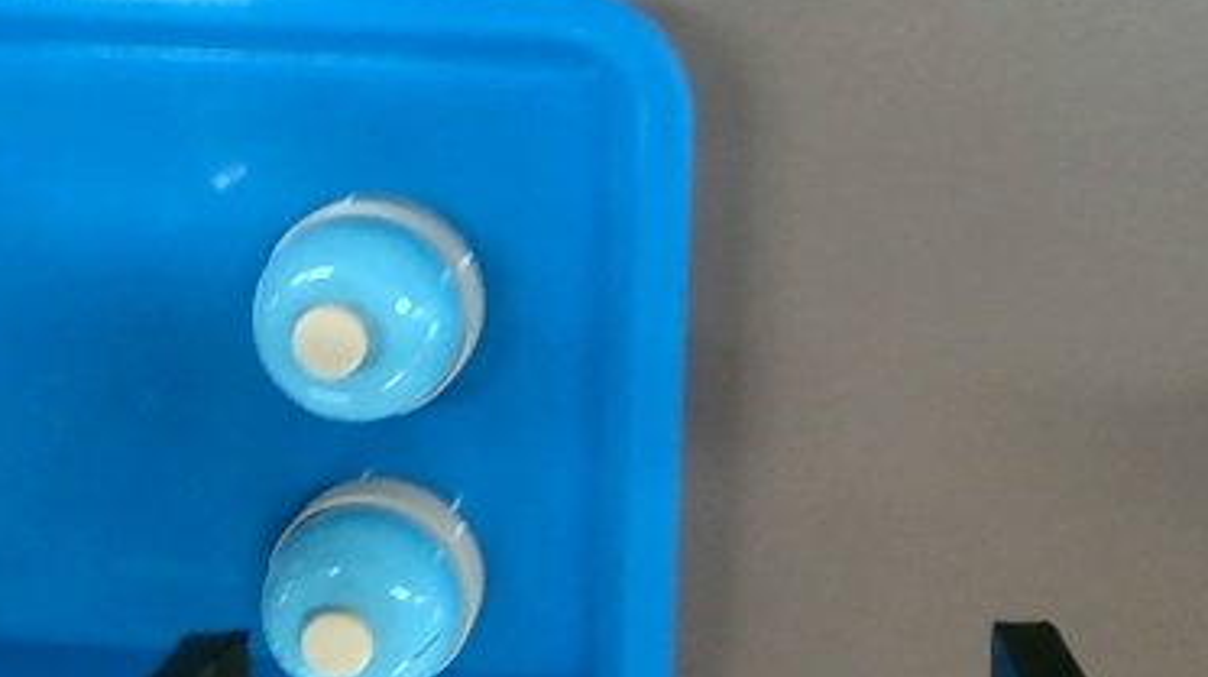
If the camera pans right, will the bells drift toward the middle of the frame? Answer: no
Of the two sideways gaps around the bells, is the gap to the left border the larger one? Answer: no
